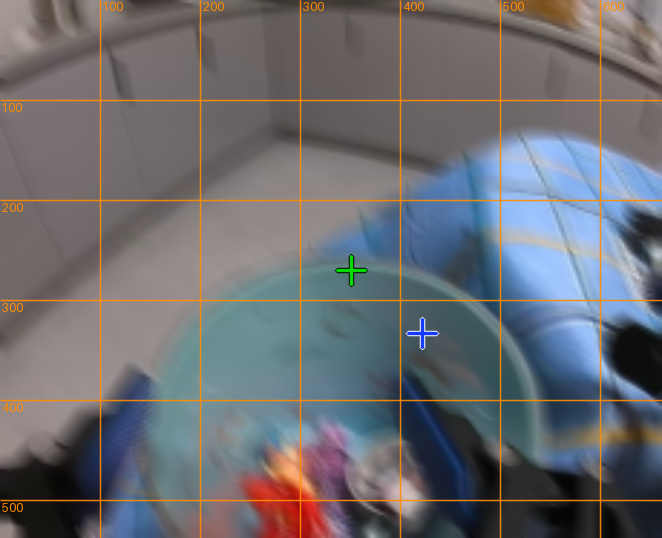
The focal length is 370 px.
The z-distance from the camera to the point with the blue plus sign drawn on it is 11 in.
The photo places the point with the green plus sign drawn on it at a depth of 10 in.
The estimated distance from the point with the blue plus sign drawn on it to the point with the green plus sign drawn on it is 3 in.
